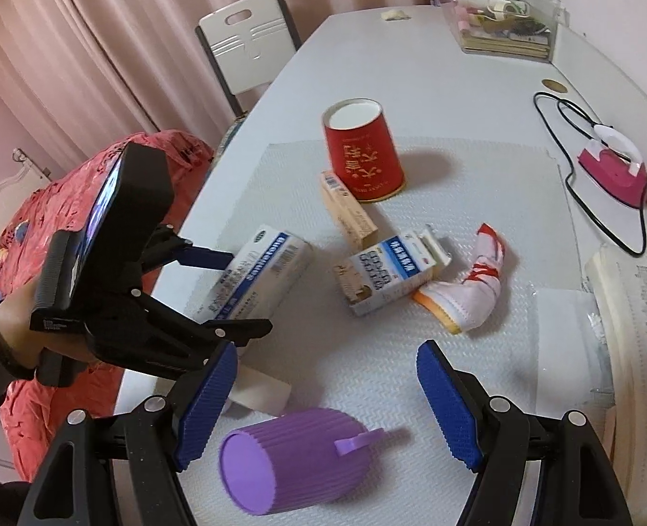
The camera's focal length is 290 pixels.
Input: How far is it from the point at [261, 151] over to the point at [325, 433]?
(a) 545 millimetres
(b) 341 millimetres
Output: (b)
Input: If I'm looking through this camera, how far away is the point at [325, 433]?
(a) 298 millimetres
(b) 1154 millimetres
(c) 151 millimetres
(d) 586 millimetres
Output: (c)
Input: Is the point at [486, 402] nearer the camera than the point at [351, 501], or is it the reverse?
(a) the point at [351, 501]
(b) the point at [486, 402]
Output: (b)
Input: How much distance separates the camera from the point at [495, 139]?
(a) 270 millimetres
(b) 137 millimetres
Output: (a)
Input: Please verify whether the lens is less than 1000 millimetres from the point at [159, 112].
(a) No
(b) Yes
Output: (a)
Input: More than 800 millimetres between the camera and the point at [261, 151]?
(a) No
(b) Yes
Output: (a)
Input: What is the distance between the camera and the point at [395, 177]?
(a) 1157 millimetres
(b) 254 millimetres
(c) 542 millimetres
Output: (b)
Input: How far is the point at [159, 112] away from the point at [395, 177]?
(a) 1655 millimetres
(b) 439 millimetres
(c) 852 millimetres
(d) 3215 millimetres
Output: (a)
